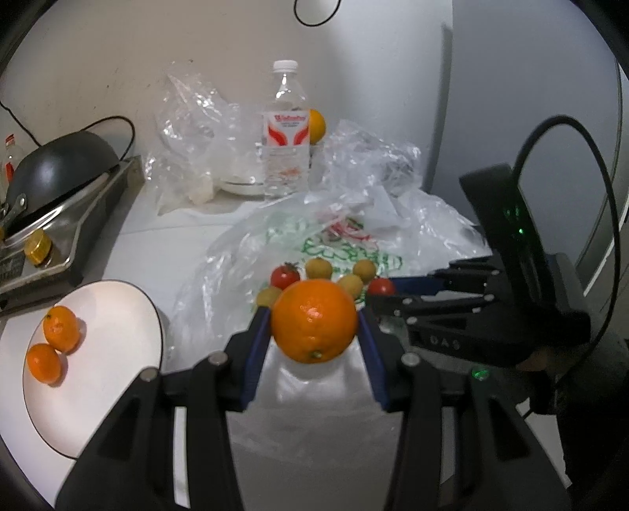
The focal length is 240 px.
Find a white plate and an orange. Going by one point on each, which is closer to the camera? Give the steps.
White plate: at (121, 341), depth ≈ 15.1 cm
Orange: at (313, 316), depth ≈ 10.3 cm
Depths: 10.3 < 15.1
Closer to the camera: orange
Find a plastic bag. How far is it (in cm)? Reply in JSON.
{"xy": [315, 414], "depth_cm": 13.6}
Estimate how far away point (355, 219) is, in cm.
27.0
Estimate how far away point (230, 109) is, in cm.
27.3
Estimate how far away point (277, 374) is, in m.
0.159
